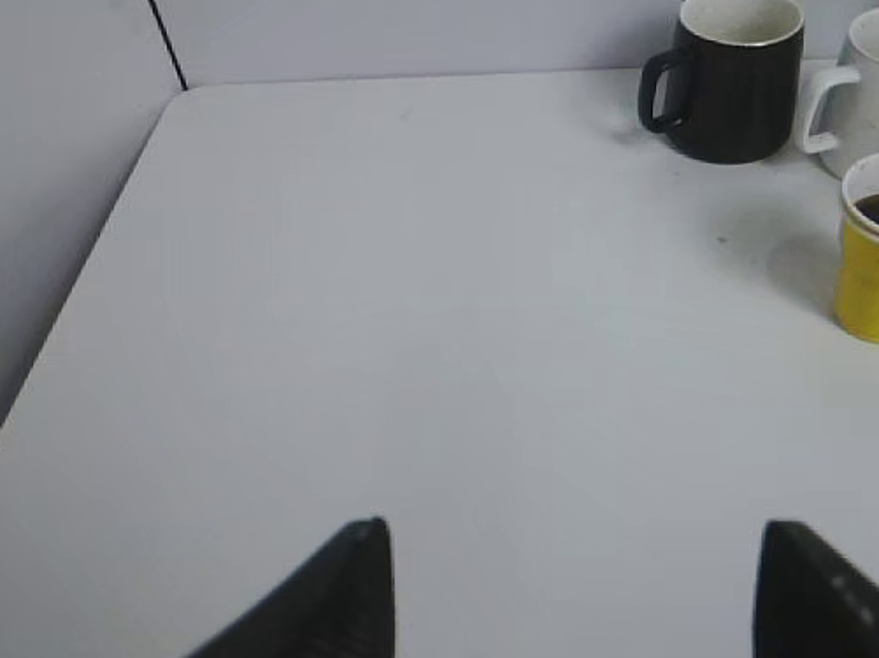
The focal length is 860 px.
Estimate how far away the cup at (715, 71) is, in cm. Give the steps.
Real size ≈ 9.8 cm
Opposite edges: (649, 61), (796, 84)
Size in pixels = √((796 − 649)² + (84 − 61)²) = 149 px
Depth = focal length × real size / size in pixels = 860 × 9.8 / 149 = 56.6 cm
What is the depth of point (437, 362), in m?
0.47
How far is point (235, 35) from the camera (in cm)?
65.3
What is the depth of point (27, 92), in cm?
52.2
